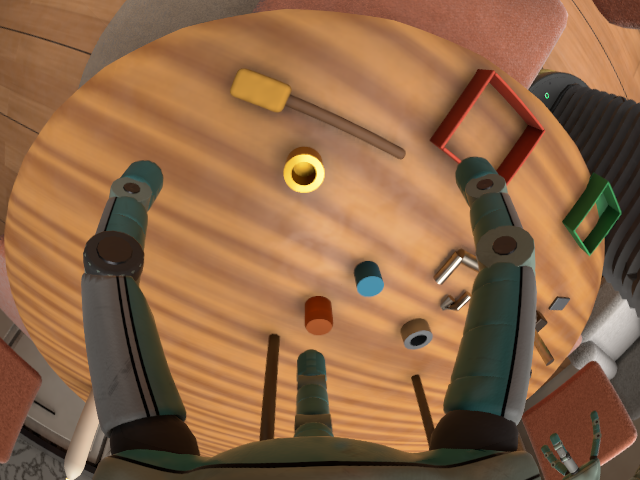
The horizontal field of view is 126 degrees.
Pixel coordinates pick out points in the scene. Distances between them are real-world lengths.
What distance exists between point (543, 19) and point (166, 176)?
667mm

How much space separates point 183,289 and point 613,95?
1.084m

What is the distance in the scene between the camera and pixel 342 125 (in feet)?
0.721

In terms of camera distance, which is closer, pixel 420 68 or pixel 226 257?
pixel 420 68

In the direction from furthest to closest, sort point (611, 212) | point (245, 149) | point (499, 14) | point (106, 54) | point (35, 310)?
point (106, 54)
point (35, 310)
point (499, 14)
point (611, 212)
point (245, 149)

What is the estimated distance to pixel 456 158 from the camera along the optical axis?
221 mm

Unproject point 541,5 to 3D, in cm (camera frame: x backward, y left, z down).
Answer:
(-30.0, -41.2, -43.6)

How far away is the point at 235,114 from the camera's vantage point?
21.9cm

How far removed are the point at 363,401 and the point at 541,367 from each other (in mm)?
445

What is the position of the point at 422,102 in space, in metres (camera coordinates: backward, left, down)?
(-0.219, -0.087, -0.117)

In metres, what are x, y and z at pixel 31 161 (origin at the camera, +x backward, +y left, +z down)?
(-0.215, 0.343, -0.093)

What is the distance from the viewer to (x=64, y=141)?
0.210 m

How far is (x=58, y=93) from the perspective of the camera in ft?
2.431

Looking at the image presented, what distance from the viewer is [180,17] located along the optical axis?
67.3 centimetres

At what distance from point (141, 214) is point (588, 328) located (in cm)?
192.0

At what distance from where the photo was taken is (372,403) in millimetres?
491

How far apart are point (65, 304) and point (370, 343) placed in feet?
1.588

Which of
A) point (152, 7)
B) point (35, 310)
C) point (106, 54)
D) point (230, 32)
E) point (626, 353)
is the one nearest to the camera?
point (230, 32)

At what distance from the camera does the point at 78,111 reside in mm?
197

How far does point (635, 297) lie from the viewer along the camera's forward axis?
1.080 ft

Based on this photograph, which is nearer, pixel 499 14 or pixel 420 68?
pixel 420 68

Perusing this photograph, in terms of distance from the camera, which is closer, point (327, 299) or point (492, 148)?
point (492, 148)

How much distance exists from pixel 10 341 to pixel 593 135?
2.778m
